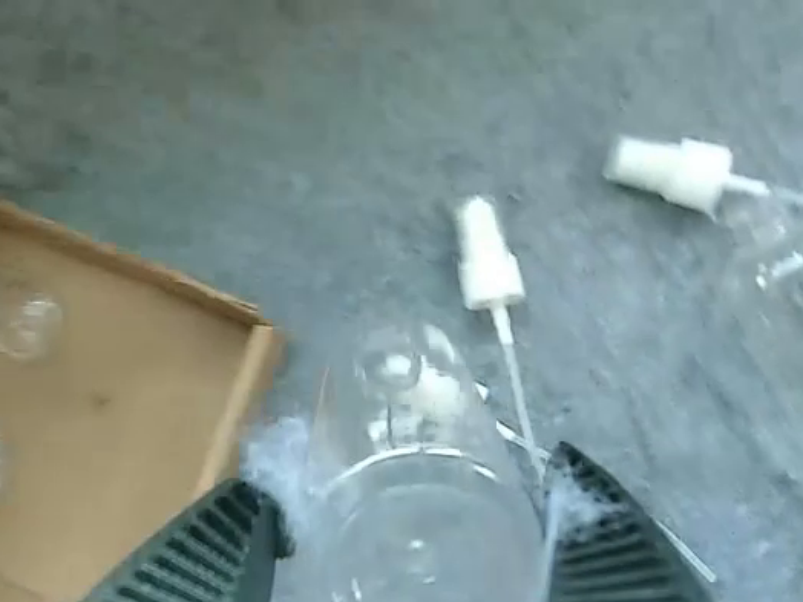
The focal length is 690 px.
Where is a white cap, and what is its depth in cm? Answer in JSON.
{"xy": [690, 172], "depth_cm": 25.8}
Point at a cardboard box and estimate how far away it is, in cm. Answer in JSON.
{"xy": [120, 428], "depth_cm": 30.8}
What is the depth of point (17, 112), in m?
0.323
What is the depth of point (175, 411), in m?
0.304
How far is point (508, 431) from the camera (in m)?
0.282
